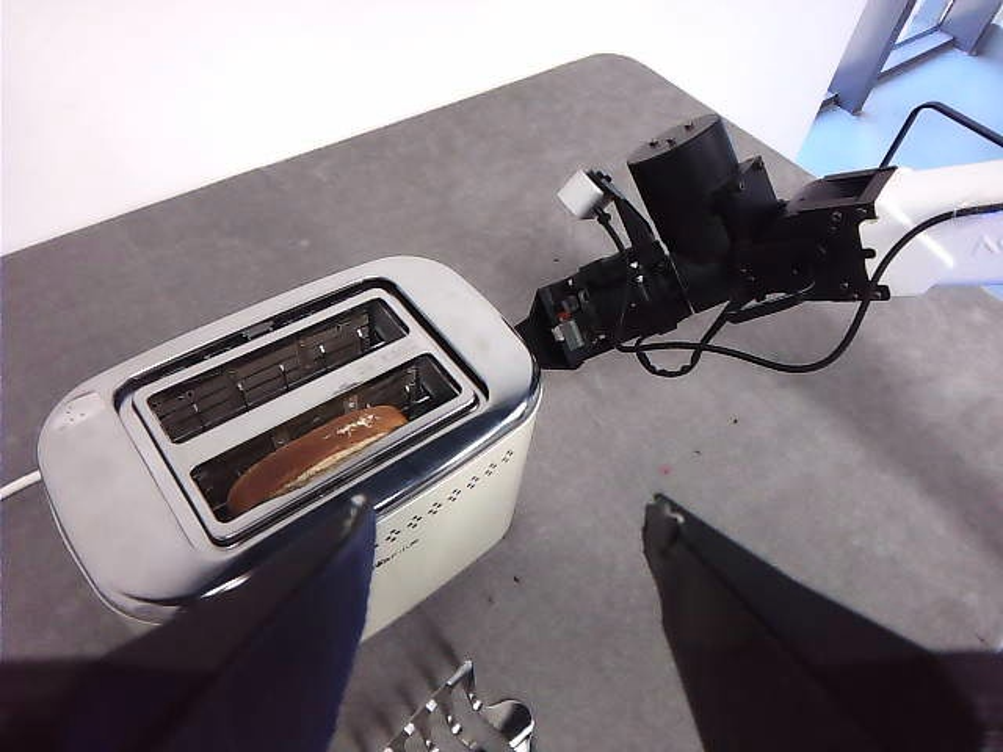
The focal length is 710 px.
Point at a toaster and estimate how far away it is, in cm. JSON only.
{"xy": [455, 489], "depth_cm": 38.9}
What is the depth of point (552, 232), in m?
0.772
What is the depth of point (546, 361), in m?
0.560
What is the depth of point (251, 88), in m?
0.722
